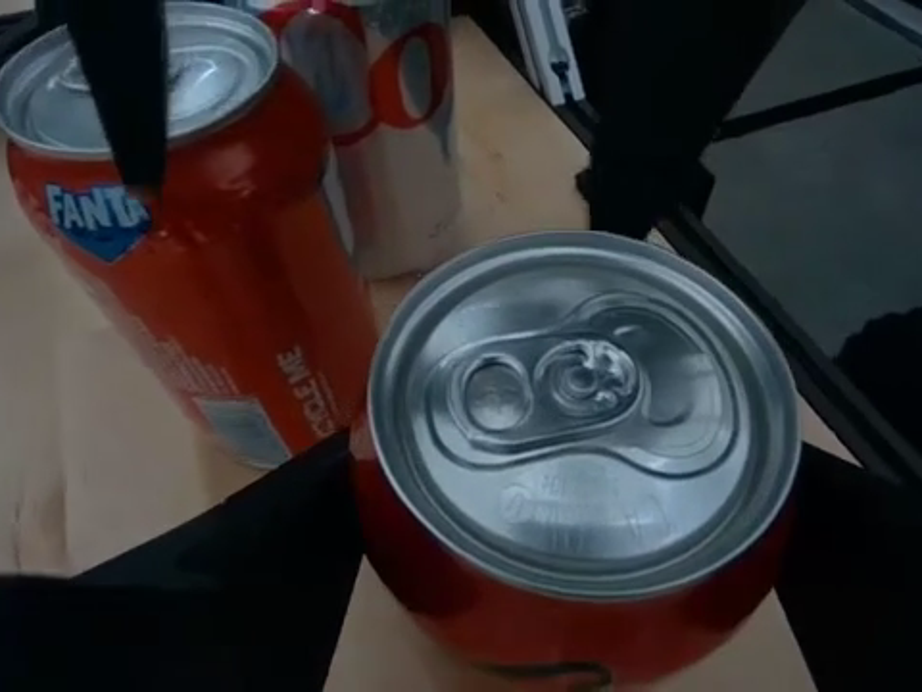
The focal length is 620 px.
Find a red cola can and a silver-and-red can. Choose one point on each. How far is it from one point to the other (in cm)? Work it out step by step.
Red cola can: pixel (577, 450), depth: about 8.0 cm
Silver-and-red can: pixel (367, 47), depth: about 17.2 cm
Difference in the image plane: about 10.8 cm
Depth difference = 17.2 - 8.0 = 9.2 cm
Straight-line distance = sqrt(difference in the image plane^2 + depth difference^2) = sqrt(10.8^2 + 9.2^2) = 14.2 cm
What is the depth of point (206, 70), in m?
0.126
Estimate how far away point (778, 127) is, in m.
1.738
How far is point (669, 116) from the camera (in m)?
0.099
